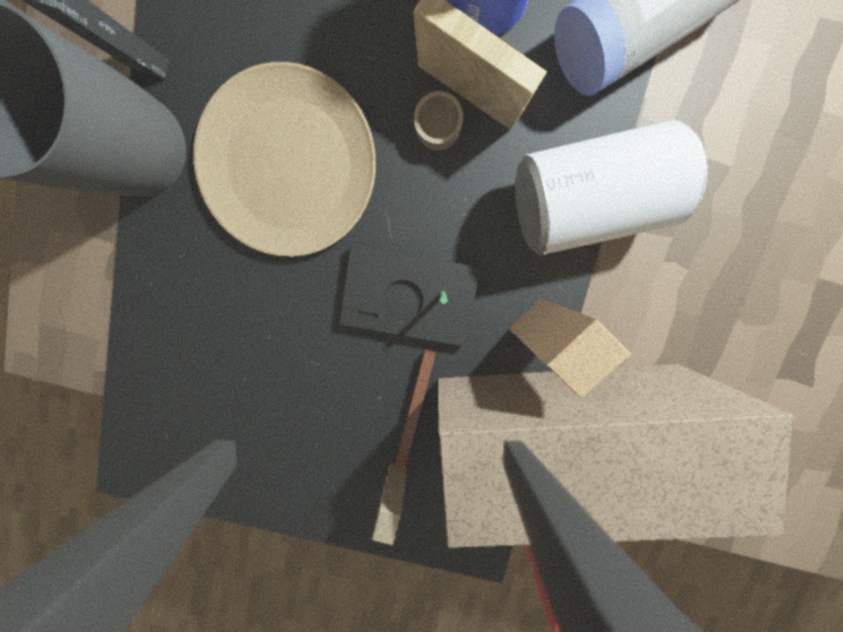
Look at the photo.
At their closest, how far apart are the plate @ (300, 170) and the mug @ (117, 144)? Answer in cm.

1.3 cm

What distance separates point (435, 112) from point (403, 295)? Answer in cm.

15.3 cm

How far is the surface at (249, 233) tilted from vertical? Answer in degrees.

67°

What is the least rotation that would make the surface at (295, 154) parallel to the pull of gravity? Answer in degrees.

90°

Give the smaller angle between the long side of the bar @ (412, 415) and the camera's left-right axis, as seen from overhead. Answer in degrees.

76°

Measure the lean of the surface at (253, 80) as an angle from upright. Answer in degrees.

67°

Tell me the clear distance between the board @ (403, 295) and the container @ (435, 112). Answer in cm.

8.9 cm

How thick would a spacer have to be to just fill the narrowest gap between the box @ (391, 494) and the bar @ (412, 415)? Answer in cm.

0.5 cm

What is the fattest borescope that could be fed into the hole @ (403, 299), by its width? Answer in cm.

3.5 cm

